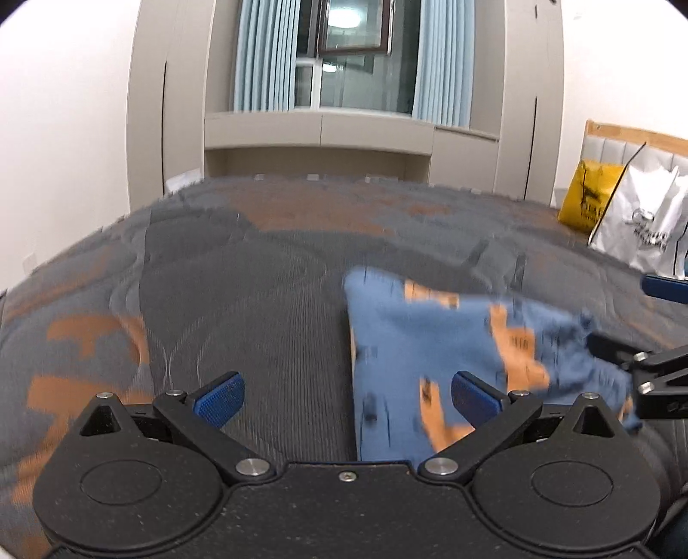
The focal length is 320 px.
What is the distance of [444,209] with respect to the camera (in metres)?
0.840

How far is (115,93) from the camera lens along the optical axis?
118.7 cm

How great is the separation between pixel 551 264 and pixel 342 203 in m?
0.501

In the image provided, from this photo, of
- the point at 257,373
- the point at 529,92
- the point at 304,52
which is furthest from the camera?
the point at 304,52

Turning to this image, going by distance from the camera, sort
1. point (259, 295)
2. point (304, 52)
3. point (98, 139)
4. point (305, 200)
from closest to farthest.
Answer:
point (259, 295) → point (305, 200) → point (98, 139) → point (304, 52)

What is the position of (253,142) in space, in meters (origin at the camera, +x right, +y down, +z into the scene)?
(-0.539, -0.855, 1.595)

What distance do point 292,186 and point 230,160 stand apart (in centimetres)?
124.8

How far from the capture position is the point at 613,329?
30.0 centimetres

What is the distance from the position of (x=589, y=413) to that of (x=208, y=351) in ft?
0.779

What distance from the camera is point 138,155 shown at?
1496mm

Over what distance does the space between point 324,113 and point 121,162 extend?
1.252 m

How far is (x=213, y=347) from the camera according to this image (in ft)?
0.761

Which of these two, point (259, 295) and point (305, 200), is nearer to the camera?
point (259, 295)

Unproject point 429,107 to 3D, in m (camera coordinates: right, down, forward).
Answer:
(0.566, -1.346, 1.967)

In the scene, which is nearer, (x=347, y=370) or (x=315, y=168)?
(x=347, y=370)

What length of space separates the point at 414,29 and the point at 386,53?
28.04 inches

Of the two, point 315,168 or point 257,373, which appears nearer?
point 257,373

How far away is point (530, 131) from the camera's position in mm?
1694

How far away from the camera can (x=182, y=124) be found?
1.468m

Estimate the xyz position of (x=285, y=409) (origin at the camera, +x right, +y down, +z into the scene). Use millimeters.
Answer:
(-39, 68, 183)

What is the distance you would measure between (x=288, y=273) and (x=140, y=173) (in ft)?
6.016

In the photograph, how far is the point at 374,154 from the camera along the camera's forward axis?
199.4 cm

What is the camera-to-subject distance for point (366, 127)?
1.628m
